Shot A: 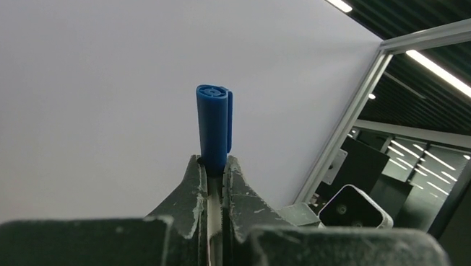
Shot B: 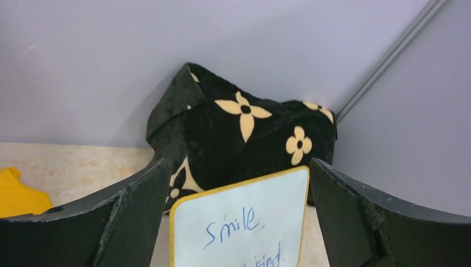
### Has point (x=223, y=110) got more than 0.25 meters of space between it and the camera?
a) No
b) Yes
b

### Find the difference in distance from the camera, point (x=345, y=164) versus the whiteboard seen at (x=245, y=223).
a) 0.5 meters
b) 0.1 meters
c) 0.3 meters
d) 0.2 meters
a

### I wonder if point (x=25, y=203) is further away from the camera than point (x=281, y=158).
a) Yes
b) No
b

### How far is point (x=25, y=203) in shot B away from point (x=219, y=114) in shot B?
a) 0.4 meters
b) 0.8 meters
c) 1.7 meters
a

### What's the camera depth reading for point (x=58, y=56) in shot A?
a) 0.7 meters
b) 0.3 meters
a

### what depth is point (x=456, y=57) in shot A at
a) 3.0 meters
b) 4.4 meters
a

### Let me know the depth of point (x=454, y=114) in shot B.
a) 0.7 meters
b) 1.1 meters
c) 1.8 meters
a

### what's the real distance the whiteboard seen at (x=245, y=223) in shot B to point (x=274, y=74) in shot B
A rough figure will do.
0.4 meters.

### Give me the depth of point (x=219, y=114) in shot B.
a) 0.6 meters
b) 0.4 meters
a

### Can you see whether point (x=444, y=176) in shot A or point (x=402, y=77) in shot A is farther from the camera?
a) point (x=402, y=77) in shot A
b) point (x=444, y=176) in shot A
b

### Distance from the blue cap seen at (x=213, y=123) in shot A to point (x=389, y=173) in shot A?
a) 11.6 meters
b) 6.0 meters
b

